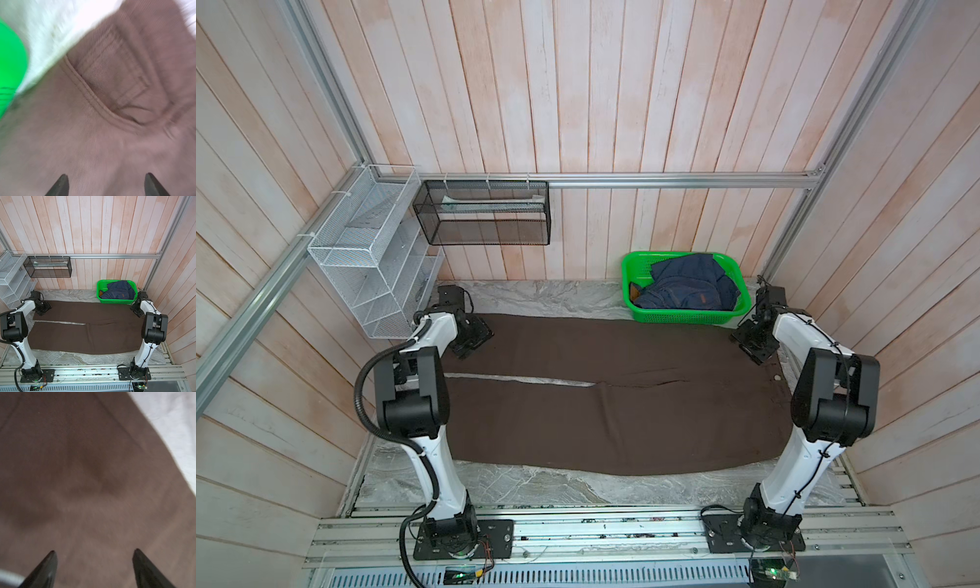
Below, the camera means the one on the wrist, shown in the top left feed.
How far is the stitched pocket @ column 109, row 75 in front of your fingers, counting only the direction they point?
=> It's 2.7 in.
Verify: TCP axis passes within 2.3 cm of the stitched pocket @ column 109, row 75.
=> No.
